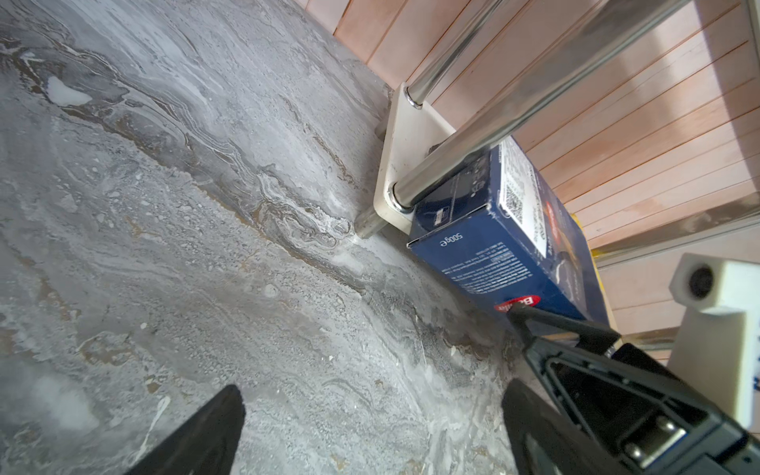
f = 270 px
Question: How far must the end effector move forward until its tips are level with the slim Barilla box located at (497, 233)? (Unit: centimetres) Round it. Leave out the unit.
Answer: 10

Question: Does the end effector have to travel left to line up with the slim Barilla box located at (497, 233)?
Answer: No

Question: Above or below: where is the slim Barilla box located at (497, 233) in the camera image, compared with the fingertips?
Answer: Above

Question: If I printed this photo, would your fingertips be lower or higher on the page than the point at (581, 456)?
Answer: Higher

